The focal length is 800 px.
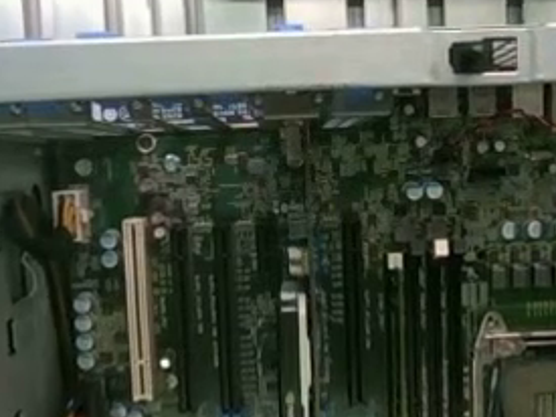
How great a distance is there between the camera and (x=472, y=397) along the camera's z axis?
389mm

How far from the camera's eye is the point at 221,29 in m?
0.402

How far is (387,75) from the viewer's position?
0.764ft

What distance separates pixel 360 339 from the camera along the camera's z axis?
0.388 meters

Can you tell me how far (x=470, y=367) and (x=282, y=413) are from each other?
96 mm

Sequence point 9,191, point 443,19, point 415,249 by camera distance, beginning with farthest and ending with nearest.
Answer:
point 443,19 > point 415,249 > point 9,191

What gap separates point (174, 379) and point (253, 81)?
0.203 m

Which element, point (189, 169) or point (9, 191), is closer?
point (9, 191)

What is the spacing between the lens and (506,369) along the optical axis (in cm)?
38.8

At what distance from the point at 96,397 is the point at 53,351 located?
1.19 inches

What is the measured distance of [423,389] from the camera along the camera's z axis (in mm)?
388

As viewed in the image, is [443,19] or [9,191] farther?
[443,19]

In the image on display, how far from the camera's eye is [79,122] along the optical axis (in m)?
0.278

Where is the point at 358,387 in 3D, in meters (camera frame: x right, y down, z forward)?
(0.040, 0.088, 0.389)

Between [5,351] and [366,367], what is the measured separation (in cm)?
16.8

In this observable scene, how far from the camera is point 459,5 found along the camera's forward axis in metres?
0.401

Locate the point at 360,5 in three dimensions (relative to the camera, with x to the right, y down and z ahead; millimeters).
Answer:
(42, -101, 401)

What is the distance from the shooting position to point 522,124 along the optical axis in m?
0.382

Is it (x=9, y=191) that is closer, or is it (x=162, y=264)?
(x=9, y=191)

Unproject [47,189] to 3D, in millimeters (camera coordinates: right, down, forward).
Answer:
(-110, -9, 386)

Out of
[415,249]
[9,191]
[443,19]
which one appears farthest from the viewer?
[443,19]

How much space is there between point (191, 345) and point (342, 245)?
0.088 metres

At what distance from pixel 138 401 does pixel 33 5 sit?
0.203 m
